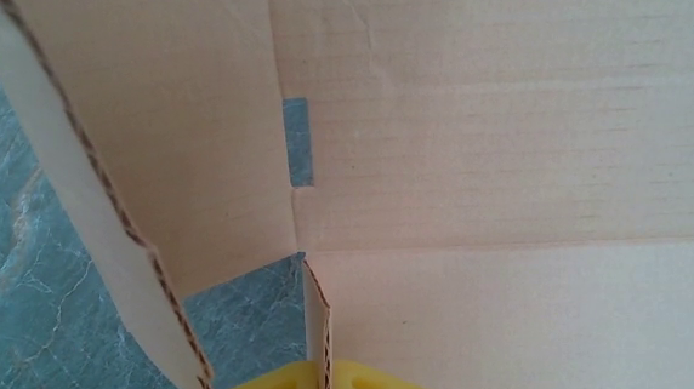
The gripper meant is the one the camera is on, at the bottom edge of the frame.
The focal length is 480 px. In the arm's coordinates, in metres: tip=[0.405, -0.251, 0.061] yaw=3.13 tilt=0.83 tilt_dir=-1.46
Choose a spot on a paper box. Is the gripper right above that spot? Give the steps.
Paper box: at (501, 224)
Going straight down, the gripper lands at: (350, 386)
Error right in the picture ≈ 0.041 m
Error up in the picture ≈ 0.036 m
Picture right, in the arm's axes = (cos(yaw), sin(yaw)) = (cos(3.13), sin(3.13)) = (-1.000, 0.012)
Picture up, in the arm's axes = (-sin(yaw), cos(yaw)) = (-0.012, -1.000)
Move = error right × picture right + error up × picture up = 0.041 × (-1.000, 0.012) + 0.036 × (-0.012, -1.000) = (-0.041, -0.036) m
Target = tip + move = (0.405, -0.251) + (-0.041, -0.036) = (0.364, -0.287) m
Length of the move = √((-0.041)² + (-0.036)²) = 0.055 m
Lined up (within 0.02 m)? 0.055 ≥ 0.02, so no
